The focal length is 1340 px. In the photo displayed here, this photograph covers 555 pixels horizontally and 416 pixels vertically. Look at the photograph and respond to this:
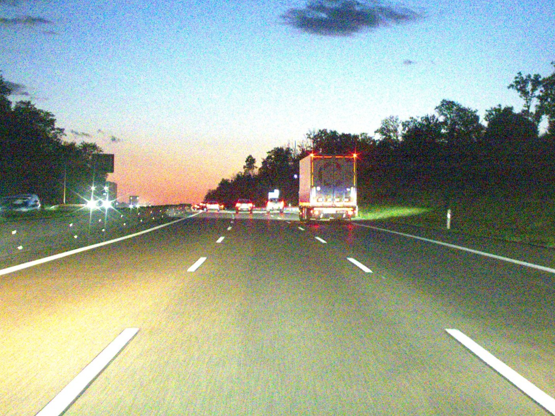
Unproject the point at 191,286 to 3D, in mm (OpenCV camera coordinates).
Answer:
(-1302, 1180, 20216)

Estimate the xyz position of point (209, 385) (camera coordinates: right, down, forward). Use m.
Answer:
(-0.52, 1.34, 10.17)

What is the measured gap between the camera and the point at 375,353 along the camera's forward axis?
12109mm

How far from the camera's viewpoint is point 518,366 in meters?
11.3

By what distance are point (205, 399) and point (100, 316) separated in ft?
20.4

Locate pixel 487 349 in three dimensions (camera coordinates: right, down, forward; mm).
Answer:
(1960, 1313, 12461)

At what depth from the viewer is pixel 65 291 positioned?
759 inches

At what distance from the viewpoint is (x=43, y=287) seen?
782 inches

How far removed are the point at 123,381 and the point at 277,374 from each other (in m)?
1.27

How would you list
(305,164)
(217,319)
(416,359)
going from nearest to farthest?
(416,359) → (217,319) → (305,164)

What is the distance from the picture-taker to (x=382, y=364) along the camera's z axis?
11.5 m

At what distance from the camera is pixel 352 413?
8857 mm

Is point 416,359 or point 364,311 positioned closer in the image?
point 416,359

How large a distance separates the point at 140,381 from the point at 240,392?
3.03 ft

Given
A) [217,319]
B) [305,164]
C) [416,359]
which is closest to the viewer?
[416,359]

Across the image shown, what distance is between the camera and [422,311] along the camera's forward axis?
16.1m

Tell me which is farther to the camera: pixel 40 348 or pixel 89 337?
pixel 89 337

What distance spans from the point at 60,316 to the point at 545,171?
205 feet

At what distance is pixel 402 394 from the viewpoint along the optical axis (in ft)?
31.9

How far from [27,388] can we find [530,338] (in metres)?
5.54

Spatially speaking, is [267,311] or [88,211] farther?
[88,211]

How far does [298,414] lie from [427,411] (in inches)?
35.3

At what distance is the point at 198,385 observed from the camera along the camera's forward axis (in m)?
10.1
